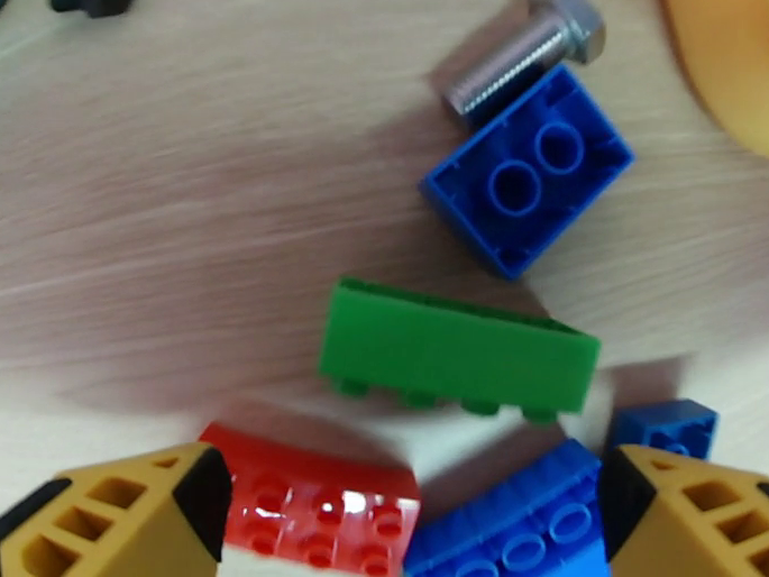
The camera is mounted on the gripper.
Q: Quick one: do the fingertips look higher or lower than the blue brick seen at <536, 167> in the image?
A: lower
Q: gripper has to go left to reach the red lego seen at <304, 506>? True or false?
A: true
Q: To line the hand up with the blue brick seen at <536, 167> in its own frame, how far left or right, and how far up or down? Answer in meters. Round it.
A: 0.03 m right, 0.05 m up
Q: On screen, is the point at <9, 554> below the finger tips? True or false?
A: true
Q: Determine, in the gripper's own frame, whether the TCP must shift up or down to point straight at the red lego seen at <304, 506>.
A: down
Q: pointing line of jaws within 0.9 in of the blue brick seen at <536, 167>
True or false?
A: false
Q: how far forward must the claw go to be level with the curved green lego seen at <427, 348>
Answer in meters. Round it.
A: about 0.02 m
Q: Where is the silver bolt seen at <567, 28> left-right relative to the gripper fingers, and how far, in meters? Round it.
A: 0.04 m right
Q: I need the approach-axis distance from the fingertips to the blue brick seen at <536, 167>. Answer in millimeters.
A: about 52 mm
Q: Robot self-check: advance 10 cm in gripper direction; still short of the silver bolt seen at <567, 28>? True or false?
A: false
